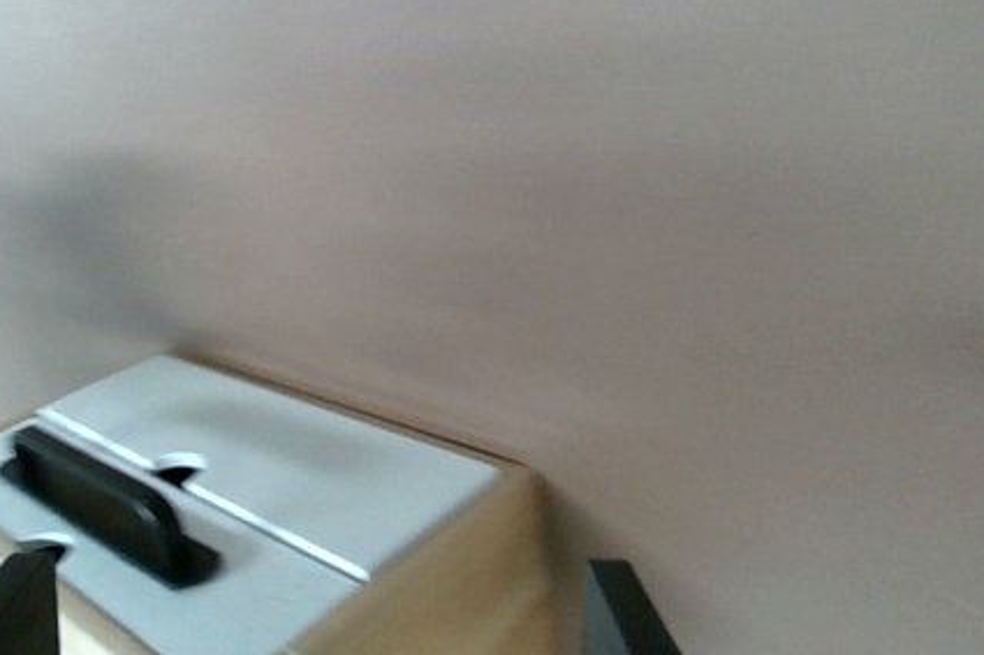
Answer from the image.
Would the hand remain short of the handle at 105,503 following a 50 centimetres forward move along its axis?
No.
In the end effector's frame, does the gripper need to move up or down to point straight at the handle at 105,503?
It's down.
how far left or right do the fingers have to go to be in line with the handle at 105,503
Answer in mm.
Looks like 125 millimetres left.
